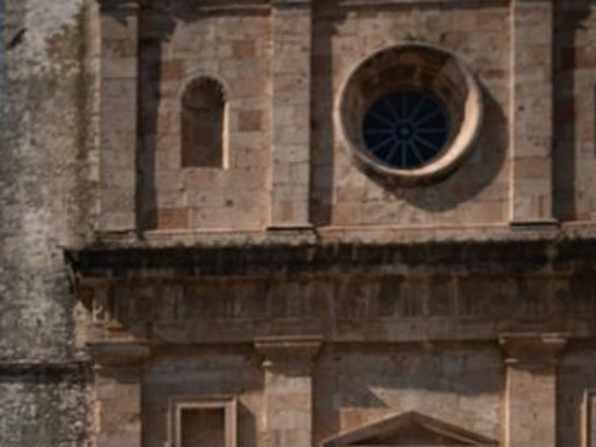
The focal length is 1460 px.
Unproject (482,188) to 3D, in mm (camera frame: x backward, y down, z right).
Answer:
(-18404, -442, 2334)

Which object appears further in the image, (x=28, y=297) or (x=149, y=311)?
(x=28, y=297)

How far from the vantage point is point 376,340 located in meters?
18.1

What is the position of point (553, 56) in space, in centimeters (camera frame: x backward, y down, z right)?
(-1848, -212, 325)

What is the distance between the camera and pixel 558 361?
18.0 metres

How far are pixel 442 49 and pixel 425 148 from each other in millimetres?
1318

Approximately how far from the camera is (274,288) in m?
18.3

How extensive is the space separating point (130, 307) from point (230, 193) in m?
1.91

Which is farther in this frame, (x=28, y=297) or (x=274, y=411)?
(x=28, y=297)

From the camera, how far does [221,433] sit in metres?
18.4

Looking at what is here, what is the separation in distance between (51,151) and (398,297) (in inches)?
263

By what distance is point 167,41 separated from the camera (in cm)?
1902

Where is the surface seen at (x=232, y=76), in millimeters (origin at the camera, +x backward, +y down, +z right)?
(-18841, -1903, -850)

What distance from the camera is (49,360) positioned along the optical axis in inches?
861

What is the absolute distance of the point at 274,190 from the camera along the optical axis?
18.4m

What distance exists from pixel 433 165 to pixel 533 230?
154 cm

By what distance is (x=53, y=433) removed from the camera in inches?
858

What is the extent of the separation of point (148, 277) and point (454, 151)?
13.7ft

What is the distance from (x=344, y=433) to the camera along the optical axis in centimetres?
1804

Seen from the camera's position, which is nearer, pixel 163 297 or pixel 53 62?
pixel 163 297

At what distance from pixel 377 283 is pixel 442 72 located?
9.45ft
